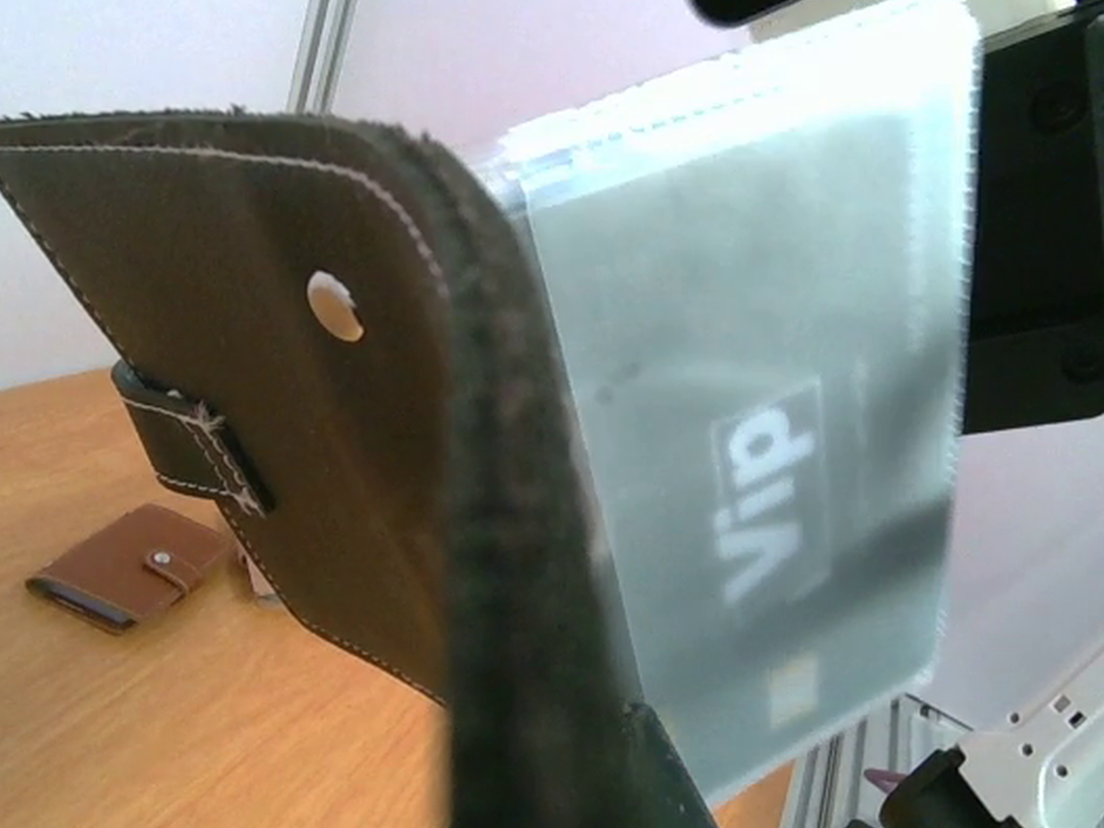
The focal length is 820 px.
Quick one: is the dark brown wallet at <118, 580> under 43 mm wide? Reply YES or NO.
NO

